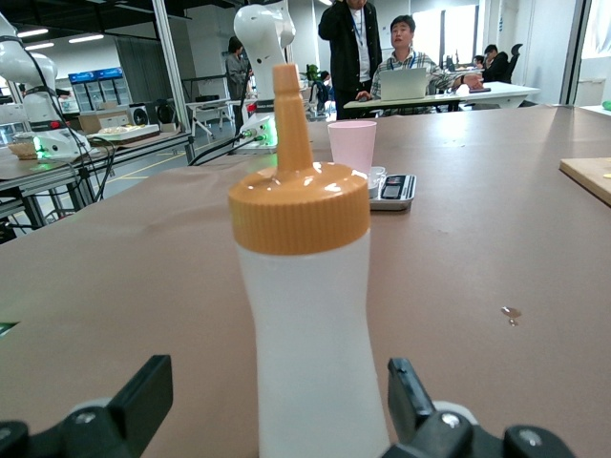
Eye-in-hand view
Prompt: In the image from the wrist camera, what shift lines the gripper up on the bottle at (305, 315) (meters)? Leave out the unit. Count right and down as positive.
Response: (+0.010, -0.033)

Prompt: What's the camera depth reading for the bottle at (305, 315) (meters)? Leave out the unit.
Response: 0.132

